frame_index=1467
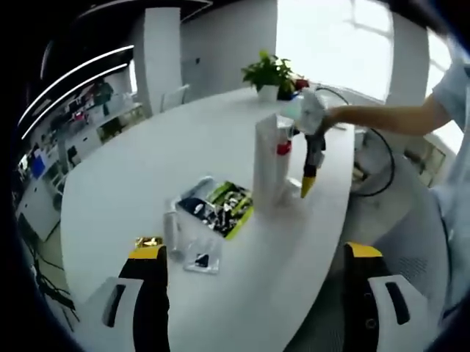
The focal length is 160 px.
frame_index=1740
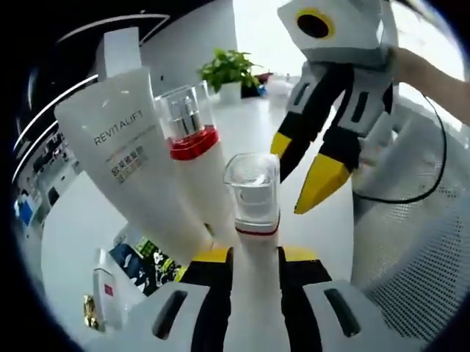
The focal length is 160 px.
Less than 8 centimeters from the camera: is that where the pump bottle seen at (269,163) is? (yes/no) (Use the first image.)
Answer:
No
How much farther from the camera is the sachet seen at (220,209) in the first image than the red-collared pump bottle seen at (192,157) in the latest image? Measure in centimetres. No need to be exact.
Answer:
20 centimeters
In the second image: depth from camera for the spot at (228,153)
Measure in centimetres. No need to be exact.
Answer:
34 centimeters
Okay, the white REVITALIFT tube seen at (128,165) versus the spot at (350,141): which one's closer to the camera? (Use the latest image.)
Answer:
The white REVITALIFT tube seen at (128,165)
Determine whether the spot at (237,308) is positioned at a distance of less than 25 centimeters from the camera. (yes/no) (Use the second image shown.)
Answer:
Yes
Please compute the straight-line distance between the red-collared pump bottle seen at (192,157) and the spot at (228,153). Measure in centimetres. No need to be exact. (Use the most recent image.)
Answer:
25 centimeters
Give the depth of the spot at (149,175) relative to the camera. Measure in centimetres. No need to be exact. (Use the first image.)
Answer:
39 centimeters
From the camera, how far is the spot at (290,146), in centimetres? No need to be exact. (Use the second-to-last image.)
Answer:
24 centimeters
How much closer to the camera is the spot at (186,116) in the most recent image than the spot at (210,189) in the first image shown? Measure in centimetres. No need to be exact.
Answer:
25 centimeters
